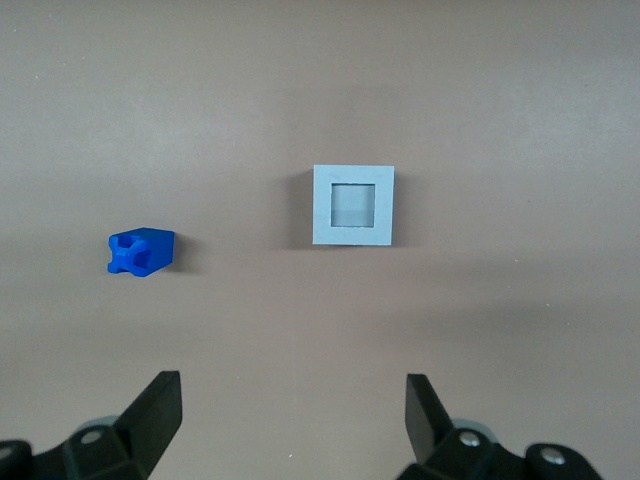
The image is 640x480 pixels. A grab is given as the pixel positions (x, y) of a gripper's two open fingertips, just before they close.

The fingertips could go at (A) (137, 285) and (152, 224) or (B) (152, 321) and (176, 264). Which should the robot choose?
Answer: A

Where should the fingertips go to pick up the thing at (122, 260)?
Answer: [[130, 282], [136, 223]]

